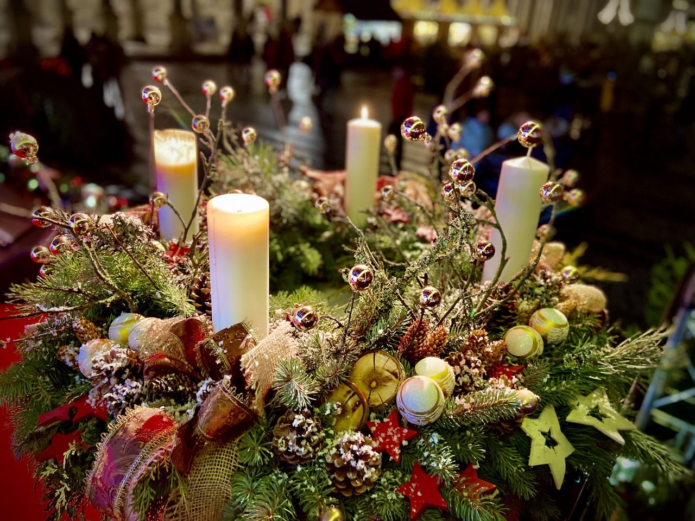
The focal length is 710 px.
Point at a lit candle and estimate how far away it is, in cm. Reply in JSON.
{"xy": [239, 260], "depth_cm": 90.4}
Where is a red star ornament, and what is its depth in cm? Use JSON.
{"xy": [390, 436], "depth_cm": 85.9}
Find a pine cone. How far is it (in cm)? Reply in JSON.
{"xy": [354, 463], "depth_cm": 80.9}
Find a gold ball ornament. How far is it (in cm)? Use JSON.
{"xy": [419, 400], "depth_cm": 84.5}
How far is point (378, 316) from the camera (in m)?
0.93
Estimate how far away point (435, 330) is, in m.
0.96
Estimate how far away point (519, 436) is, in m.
0.91
